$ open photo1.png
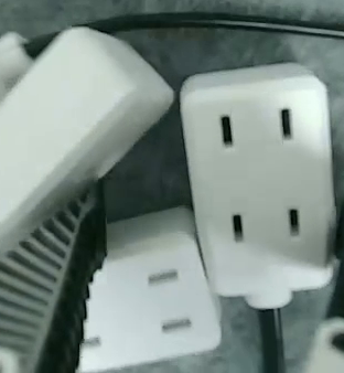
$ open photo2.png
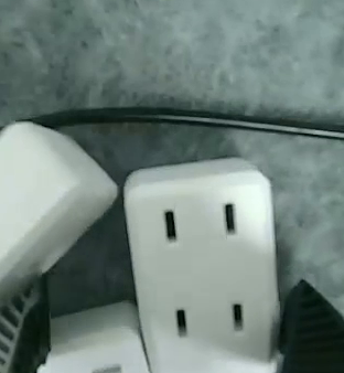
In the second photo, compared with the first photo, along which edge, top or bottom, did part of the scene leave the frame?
bottom

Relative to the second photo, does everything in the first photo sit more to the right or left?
right

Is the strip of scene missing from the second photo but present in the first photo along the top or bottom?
bottom

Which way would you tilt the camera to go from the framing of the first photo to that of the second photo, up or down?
up

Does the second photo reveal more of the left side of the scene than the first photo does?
no

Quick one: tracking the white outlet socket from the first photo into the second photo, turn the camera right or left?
left

